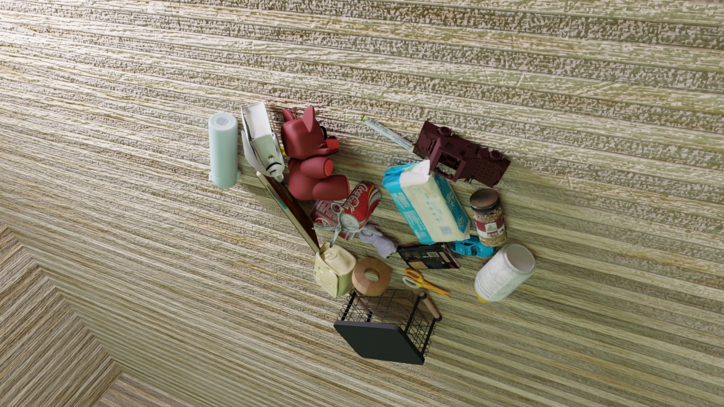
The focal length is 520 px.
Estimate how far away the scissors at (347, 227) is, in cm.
109.4
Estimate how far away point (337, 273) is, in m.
1.316
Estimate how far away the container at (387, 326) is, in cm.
135.0
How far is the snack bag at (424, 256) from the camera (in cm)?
118.4
